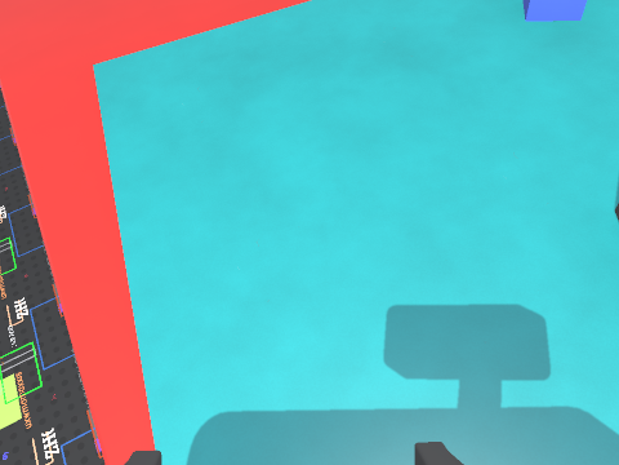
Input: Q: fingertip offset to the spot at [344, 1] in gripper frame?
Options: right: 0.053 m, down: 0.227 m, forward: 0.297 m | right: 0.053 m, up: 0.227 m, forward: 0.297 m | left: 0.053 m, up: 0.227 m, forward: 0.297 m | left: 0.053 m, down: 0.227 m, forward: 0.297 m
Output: right: 0.053 m, up: 0.227 m, forward: 0.297 m
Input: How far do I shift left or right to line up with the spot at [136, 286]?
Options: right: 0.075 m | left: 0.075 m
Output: left: 0.075 m
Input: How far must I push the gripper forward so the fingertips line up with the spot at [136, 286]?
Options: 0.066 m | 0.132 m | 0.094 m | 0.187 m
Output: 0.132 m
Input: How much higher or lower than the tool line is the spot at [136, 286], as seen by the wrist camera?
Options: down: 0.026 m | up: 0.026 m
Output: up: 0.026 m
